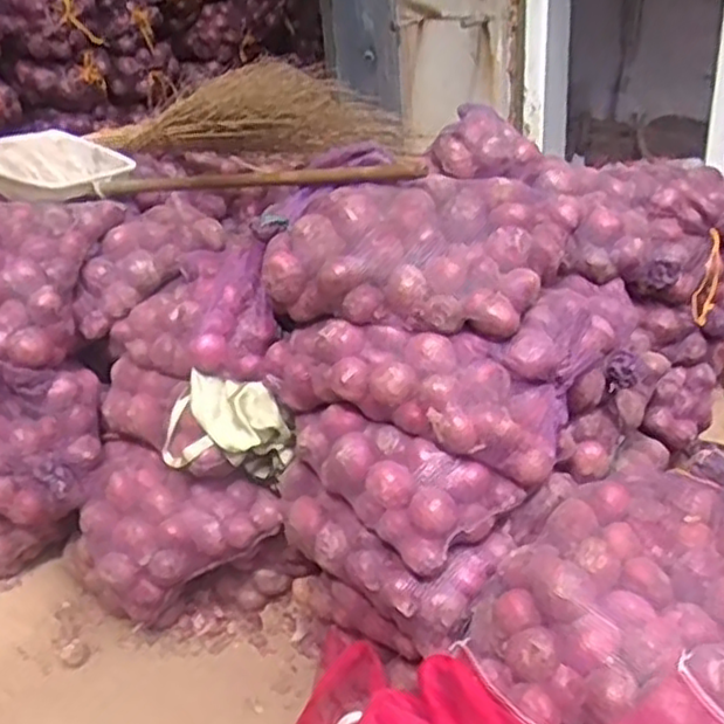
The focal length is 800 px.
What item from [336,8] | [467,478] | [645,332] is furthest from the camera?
[336,8]

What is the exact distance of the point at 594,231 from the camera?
1696mm

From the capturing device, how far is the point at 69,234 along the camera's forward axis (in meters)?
1.92

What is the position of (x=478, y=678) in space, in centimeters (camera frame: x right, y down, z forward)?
(19.0, 51.6, 131.0)

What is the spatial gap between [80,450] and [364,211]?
91.3 cm

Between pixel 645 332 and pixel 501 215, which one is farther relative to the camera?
pixel 645 332

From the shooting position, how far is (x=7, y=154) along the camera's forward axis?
2163 mm

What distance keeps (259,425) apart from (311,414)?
138mm

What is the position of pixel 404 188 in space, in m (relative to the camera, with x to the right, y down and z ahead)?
(0.087, -0.359, 1.662)

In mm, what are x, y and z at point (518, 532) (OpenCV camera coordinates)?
(308, 336, 1581)

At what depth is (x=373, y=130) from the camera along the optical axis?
6.590 ft

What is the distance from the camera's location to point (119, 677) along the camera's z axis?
1.88m

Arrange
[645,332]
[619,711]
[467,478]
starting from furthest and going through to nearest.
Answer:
1. [645,332]
2. [467,478]
3. [619,711]

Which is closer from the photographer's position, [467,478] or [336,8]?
[467,478]

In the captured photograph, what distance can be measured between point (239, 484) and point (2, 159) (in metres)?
1.10

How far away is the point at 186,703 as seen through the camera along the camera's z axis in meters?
1.81

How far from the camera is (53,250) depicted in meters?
1.88

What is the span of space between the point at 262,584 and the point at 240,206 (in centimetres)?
111.3

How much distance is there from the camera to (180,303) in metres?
1.87

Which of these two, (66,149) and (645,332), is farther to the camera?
(66,149)

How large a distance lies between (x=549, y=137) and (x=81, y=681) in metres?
2.18

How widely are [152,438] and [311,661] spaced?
633 millimetres

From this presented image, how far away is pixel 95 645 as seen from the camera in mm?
1965
